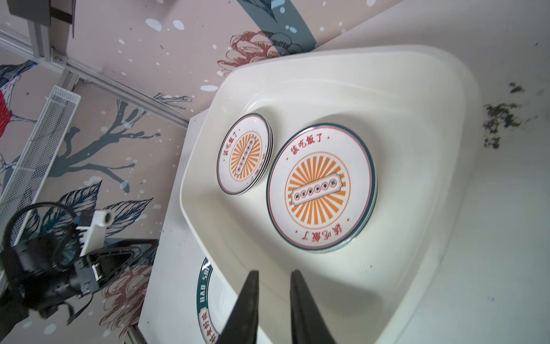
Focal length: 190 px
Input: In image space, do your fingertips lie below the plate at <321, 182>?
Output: yes
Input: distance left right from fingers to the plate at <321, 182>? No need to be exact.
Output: 8 centimeters to the right
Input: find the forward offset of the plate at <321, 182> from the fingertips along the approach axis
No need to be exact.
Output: 19 centimeters
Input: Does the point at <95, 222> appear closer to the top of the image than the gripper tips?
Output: yes
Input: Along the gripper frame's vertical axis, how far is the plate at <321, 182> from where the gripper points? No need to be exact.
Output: 6 centimeters down
